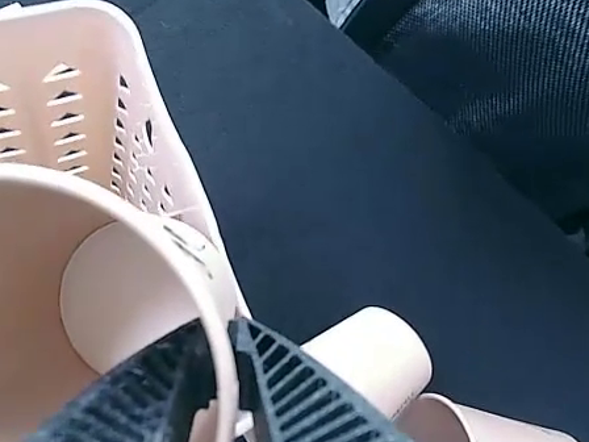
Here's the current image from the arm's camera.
Q1. Please tell me the depth of the basket at column 45, row 73 as seen from the camera. [mm]
A1. That's 212 mm.

Q2. Tell me if the spot at column 529, row 380 is beyond 300 mm from the camera.
A2. yes

Q3. Does the spot at column 61, row 104 appear closer to the camera than the spot at column 498, row 78 in this picture?
A3. yes

Q4. The spot at column 167, row 429 and the spot at column 420, row 305: how much farther off is the second one? [mm]
A4. About 272 mm further away.

Q5. How far is the spot at column 375, row 157 from me, looking through this camera? [mm]
A5. It's roughly 393 mm from the lens.

Q6. please estimate depth for the spot at column 255, row 172
[mm]
A6. It's 367 mm away.

